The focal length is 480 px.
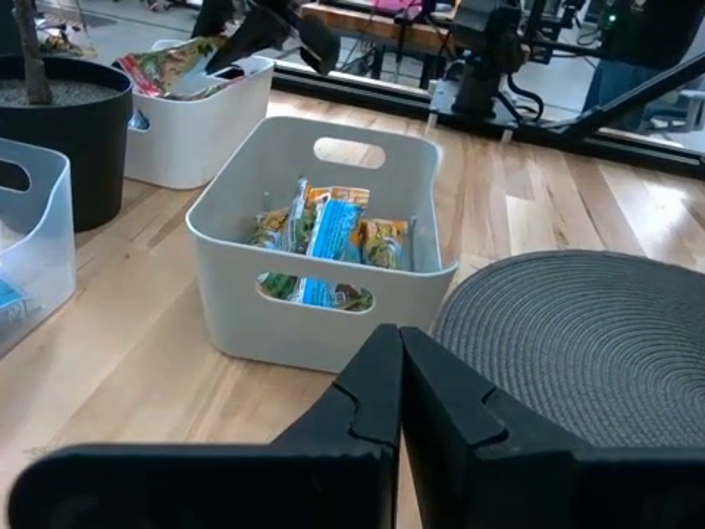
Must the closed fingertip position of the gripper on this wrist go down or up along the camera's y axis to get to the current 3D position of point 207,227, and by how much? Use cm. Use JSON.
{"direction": "up", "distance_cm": 4.2}

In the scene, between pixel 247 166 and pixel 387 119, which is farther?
pixel 387 119

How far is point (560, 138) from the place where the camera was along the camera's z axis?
2.269 feet

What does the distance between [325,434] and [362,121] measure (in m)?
0.664

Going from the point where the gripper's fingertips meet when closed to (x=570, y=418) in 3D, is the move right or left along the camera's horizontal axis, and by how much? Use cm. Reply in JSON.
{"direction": "right", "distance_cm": 11.3}

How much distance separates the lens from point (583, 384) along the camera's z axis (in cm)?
29.2

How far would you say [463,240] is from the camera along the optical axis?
0.432 metres

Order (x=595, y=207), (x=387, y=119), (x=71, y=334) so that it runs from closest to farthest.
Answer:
(x=71, y=334), (x=595, y=207), (x=387, y=119)

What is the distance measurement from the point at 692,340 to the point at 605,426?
13.9 centimetres

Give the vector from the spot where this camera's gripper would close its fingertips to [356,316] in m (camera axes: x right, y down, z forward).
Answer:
(-0.010, 0.008, 0.144)

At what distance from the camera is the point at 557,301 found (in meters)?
0.362

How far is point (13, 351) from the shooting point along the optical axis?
0.870ft

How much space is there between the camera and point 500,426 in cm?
6.2

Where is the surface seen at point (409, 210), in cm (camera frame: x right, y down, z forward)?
(4.9, -4.6, 41.2)

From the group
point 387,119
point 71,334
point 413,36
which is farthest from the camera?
point 413,36

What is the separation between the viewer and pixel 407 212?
41.3 cm

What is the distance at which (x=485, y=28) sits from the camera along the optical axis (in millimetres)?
616

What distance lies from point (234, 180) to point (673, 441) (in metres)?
0.311

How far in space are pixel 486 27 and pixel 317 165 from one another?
1.216 feet

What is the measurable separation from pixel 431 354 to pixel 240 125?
0.463m

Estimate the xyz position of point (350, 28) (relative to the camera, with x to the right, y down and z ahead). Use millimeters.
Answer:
(-8, -899, 1816)

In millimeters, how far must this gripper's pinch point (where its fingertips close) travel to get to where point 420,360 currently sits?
24

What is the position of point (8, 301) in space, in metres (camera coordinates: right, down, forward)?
(-0.184, 0.020, 0.255)

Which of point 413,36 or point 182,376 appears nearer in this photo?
point 182,376

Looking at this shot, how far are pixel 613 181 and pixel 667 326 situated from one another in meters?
0.323

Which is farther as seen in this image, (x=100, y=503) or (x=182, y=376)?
(x=182, y=376)

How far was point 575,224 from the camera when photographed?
49.8cm
